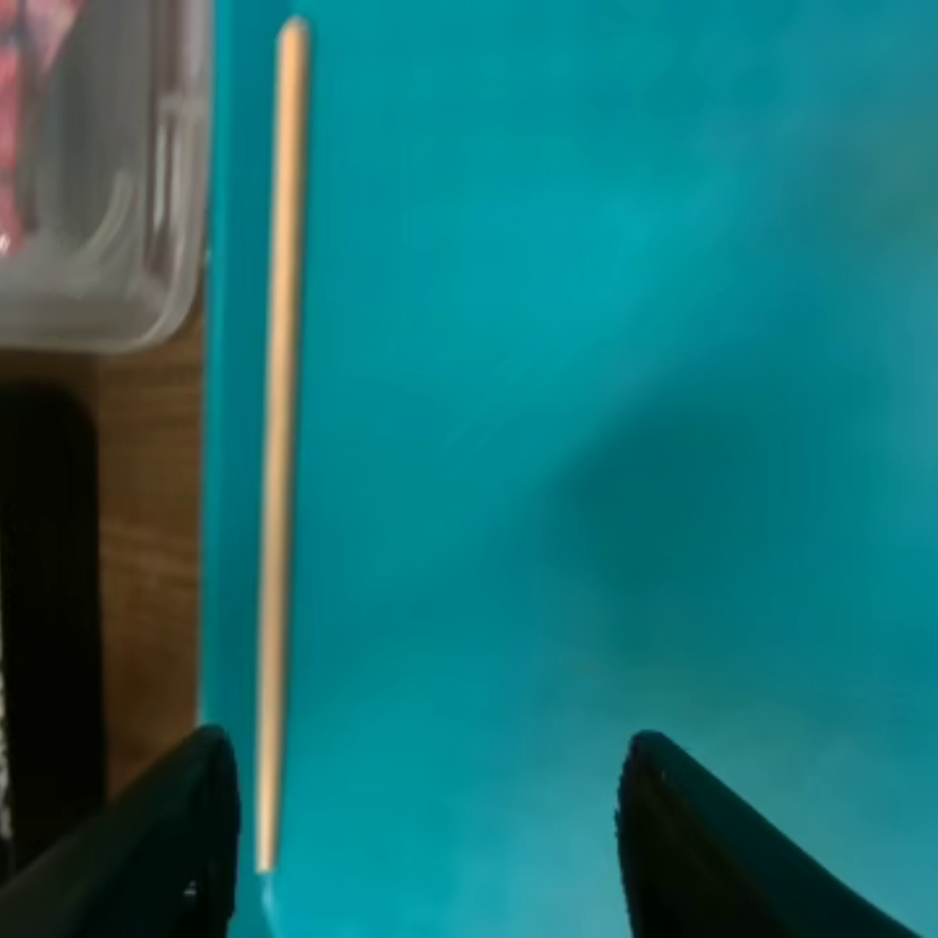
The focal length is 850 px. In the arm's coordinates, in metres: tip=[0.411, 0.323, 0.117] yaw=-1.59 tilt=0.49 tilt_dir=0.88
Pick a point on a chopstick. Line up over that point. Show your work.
Chopstick: at (303, 56)
Going straight down, the gripper lands at: (619, 554)
Offset right in the picture: about -0.085 m
Offset up in the picture: about 0.125 m
Picture right, in the arm's axes = (cos(yaw), sin(yaw)) = (cos(-1.59), sin(-1.59)) = (-0.019, -1.000)
Picture up, in the arm's axes = (-sin(yaw), cos(yaw)) = (1.000, -0.019)
Move = offset right * picture right + offset up * picture up = -0.085 * (-0.019, -1.000) + 0.125 * (1.000, -0.019) = (0.127, 0.083) m
New position = tip + move = (0.411, 0.323) + (0.127, 0.083) = (0.538, 0.406) m
Distance to move = sqrt(0.127^2 + 0.083^2) = 0.152 m
Lined up before moving (within 0.02 m)? 0.152 >= 0.02, so no
